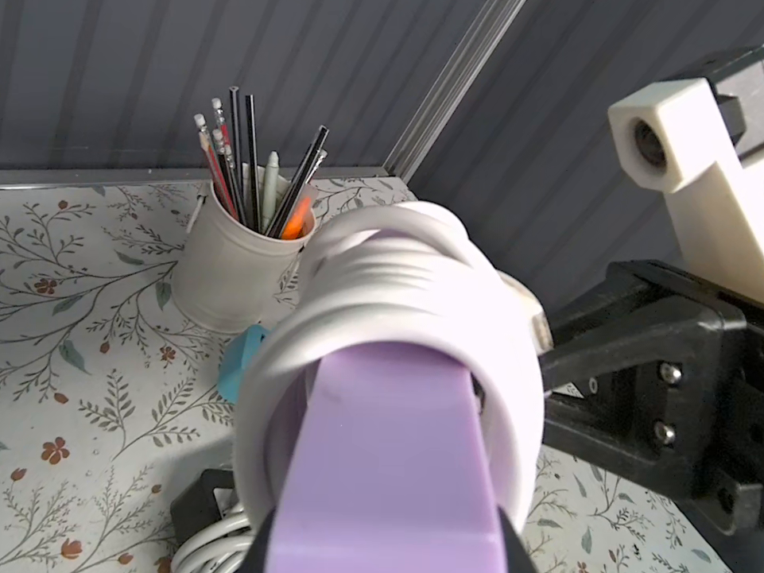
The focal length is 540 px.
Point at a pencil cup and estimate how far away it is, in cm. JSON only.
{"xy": [233, 264], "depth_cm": 44.1}
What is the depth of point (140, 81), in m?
0.53
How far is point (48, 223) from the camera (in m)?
0.47
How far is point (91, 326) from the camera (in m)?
0.42
